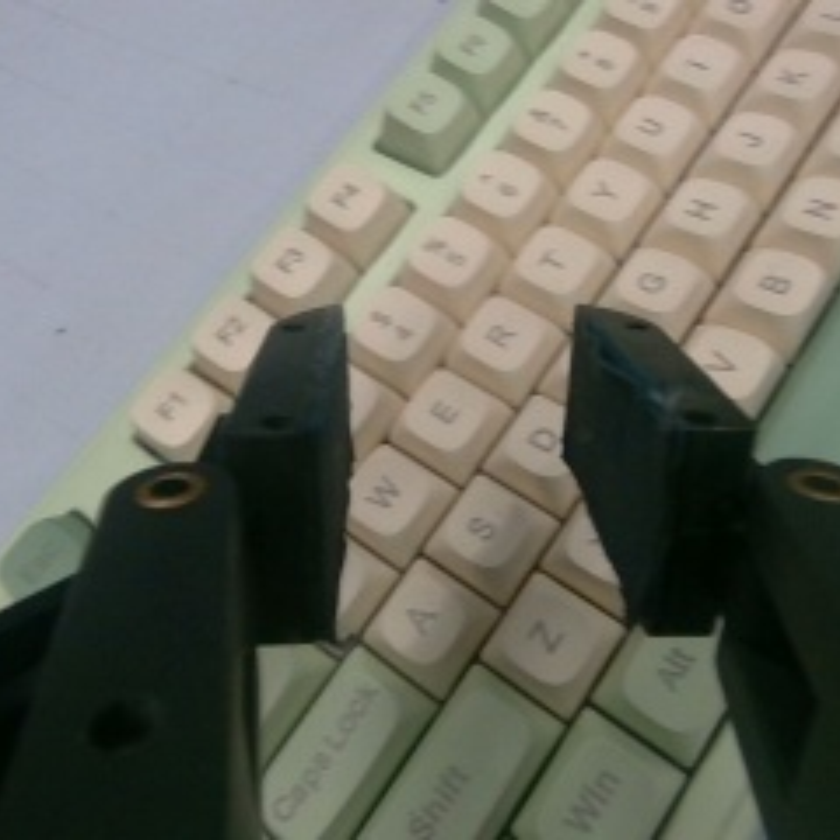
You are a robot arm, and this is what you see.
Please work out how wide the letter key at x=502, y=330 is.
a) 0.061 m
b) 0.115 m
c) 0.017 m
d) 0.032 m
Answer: c
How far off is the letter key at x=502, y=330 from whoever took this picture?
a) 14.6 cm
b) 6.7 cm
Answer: a
